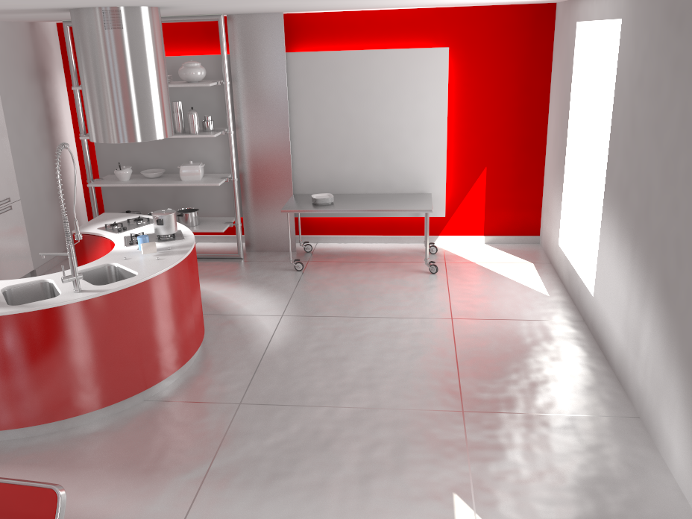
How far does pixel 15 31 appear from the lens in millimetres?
6701

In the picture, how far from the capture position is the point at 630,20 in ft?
14.8

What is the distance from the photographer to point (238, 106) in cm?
719

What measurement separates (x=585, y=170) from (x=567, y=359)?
2249mm

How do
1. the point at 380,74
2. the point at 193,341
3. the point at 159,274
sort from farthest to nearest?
1. the point at 380,74
2. the point at 193,341
3. the point at 159,274

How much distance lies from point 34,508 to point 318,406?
7.50 feet

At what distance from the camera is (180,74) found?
6.81 m

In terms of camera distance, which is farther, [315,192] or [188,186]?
[315,192]

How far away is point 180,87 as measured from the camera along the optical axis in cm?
726

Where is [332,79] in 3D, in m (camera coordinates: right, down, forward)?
(-0.14, -1.92, 7.06)

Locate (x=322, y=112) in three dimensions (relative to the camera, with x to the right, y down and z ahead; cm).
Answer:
(-26, -160, 719)

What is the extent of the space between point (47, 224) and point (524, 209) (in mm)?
5373

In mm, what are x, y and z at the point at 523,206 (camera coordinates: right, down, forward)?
(2031, -600, 7597)

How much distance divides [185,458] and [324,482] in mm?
877

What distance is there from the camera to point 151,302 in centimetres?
444

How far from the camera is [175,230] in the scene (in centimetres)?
522

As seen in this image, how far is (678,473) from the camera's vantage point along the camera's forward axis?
360 cm

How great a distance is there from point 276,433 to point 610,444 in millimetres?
2026

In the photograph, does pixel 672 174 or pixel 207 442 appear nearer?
pixel 672 174

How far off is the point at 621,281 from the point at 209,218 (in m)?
4.64

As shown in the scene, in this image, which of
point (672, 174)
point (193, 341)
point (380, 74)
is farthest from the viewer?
point (380, 74)

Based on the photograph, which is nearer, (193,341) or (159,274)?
(159,274)

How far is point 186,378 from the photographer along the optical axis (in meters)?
4.86
